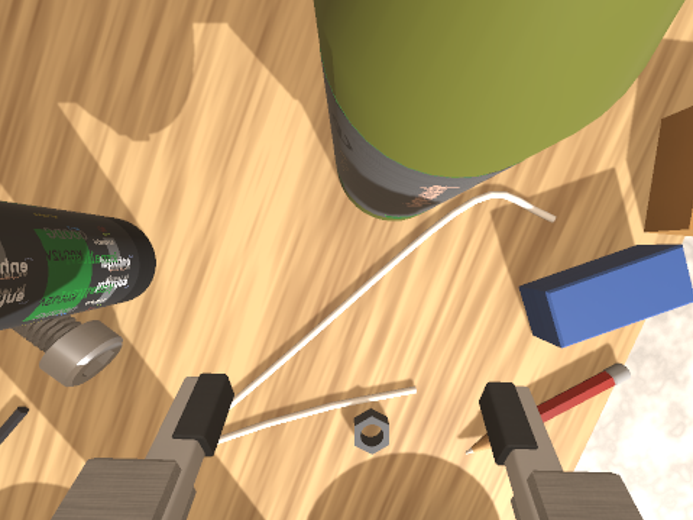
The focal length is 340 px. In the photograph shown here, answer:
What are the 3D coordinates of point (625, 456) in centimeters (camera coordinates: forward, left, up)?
(19.1, -16.9, -11.9)

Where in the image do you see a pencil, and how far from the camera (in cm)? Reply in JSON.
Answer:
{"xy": [572, 397], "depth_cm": 18.0}

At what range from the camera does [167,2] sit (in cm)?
18.7

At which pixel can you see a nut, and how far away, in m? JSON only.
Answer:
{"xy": [372, 441], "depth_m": 0.186}

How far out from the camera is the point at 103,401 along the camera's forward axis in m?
0.192

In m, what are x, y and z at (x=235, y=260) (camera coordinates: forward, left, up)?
(0.189, 0.059, -0.001)

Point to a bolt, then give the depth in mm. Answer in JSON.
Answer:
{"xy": [73, 348], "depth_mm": 162}

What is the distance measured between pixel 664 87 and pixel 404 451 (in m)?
0.246

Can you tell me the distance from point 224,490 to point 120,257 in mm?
141

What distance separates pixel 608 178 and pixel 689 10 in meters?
0.094

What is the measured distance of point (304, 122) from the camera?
0.188 m

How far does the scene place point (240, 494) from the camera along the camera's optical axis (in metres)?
0.192

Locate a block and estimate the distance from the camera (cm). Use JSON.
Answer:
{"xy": [608, 293], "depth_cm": 15.9}

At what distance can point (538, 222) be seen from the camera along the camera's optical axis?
18.8cm

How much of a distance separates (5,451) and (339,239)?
22.0 cm

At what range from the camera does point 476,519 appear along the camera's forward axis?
0.627 feet

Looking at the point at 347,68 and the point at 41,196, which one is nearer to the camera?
the point at 347,68

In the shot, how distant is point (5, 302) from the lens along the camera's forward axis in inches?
4.33

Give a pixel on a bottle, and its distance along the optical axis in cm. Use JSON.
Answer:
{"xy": [481, 52], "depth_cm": 4.5}

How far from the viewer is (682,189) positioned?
16.8 centimetres
